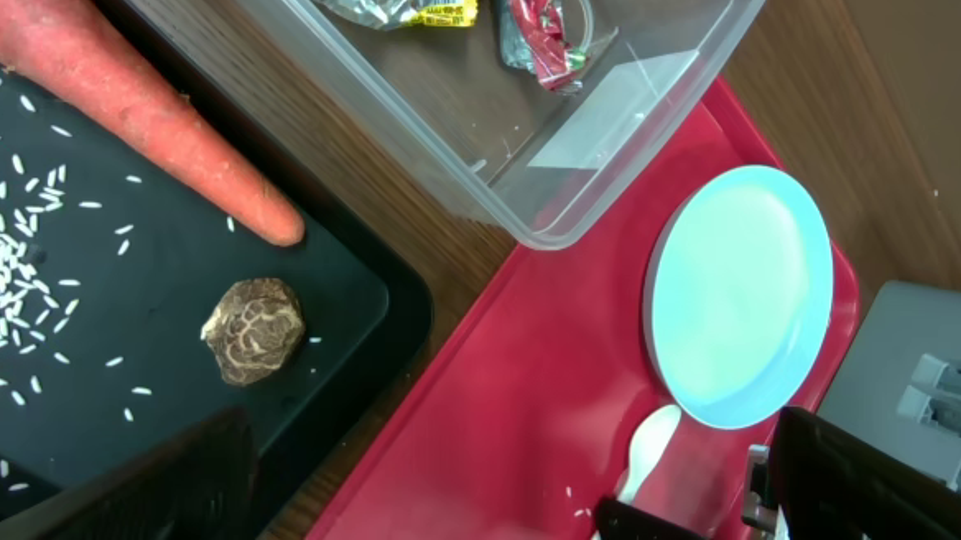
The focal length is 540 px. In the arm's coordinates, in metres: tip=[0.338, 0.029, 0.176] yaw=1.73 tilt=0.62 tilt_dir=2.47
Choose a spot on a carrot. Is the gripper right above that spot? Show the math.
Carrot: pixel (58, 43)
Where the gripper would land: (337, 294)
Gap right in the image: about -0.096 m
Gap up in the image: about 0.095 m
Image right, in the arm's axes = (cos(yaw), sin(yaw)) = (cos(1.73), sin(1.73)) = (-0.159, 0.987)
Image up, in the arm's axes = (-sin(yaw), cos(yaw)) = (-0.987, -0.159)
Move = gap right * image right + gap up * image up = -0.096 * (-0.159, 0.987) + 0.095 * (-0.987, -0.159) = (-0.079, -0.110) m
New position = tip + move = (0.338, 0.029) + (-0.079, -0.110) = (0.259, -0.081) m
Length of the move = sqrt((-0.079)^2 + (-0.110)^2) = 0.135 m
Lined up (within 0.02 m)? 0.135 >= 0.02, so no
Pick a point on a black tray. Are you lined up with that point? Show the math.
Black tray: pixel (361, 290)
Where the gripper would land: (337, 294)
Gap right in the image: about 0.011 m
Gap up in the image: about 0.001 m
Image right, in the arm's axes = (cos(yaw), sin(yaw)) = (cos(1.73), sin(1.73)) = (-0.159, 0.987)
Image up, in the arm's axes = (-sin(yaw), cos(yaw)) = (-0.987, -0.159)
Move = gap right * image right + gap up * image up = 0.011 * (-0.159, 0.987) + 0.001 * (-0.987, -0.159) = (-0.003, 0.011) m
New position = tip + move = (0.338, 0.029) + (-0.003, 0.011) = (0.335, 0.040) m
Length of the move = sqrt((-0.003)^2 + 0.011^2) = 0.011 m
Lined up (within 0.02 m)? 0.011 < 0.02, so yes
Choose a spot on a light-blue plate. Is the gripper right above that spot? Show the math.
Light-blue plate: pixel (741, 270)
Where the gripper would land: (337, 294)
Gap right in the image: about 0.286 m
Gap up in the image: about 0.001 m
Image right, in the arm's axes = (cos(yaw), sin(yaw)) = (cos(1.73), sin(1.73)) = (-0.159, 0.987)
Image up, in the arm's axes = (-sin(yaw), cos(yaw)) = (-0.987, -0.159)
Move = gap right * image right + gap up * image up = 0.286 * (-0.159, 0.987) + 0.001 * (-0.987, -0.159) = (-0.046, 0.282) m
New position = tip + move = (0.338, 0.029) + (-0.046, 0.282) = (0.292, 0.311) m
Length of the move = sqrt((-0.046)^2 + 0.282^2) = 0.286 m
Lined up (within 0.02 m)? 0.286 >= 0.02, so no
